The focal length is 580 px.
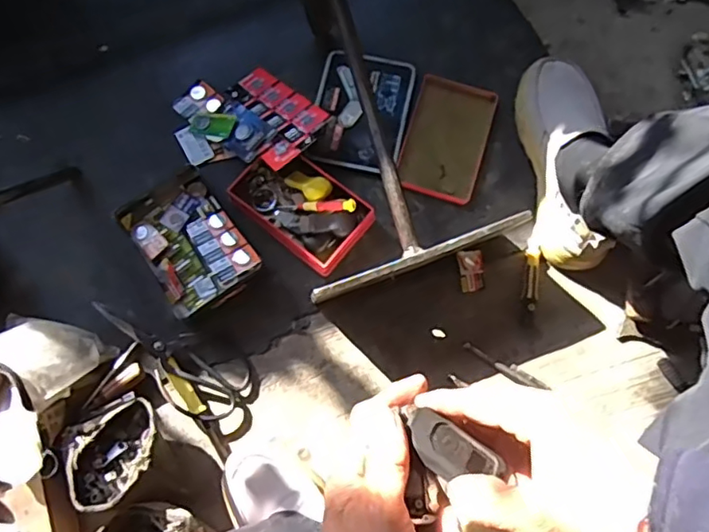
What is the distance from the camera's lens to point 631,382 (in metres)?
0.68

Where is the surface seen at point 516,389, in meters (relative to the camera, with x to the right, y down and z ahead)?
(0.179, 0.137, 0.659)

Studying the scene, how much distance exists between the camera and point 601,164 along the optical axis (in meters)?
0.58

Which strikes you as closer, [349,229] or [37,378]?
[37,378]

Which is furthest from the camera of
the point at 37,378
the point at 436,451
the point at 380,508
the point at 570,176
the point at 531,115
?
the point at 531,115

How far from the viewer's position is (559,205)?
2.178 feet

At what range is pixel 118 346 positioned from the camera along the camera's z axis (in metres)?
0.64

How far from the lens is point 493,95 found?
2.397 feet

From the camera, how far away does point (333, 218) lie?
26.19 inches

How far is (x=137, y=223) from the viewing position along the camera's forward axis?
2.179 ft

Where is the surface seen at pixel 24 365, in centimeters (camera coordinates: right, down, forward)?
(-31.7, 9.6, 54.2)

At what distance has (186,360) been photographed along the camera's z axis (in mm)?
643

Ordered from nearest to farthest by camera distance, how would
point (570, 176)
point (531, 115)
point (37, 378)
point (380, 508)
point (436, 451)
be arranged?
point (380, 508) → point (436, 451) → point (37, 378) → point (570, 176) → point (531, 115)

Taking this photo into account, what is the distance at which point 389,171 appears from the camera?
0.65m

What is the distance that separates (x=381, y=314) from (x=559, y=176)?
0.25m

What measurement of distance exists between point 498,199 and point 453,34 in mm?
221

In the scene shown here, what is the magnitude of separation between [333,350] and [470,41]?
42.8 centimetres

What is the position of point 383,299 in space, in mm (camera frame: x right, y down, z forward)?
(33, 39, 684)

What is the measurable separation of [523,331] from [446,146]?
23.8 cm

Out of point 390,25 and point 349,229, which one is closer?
point 349,229

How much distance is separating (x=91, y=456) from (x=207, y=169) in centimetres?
34.4

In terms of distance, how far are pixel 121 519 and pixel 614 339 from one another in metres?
0.57

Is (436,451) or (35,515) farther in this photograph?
(35,515)
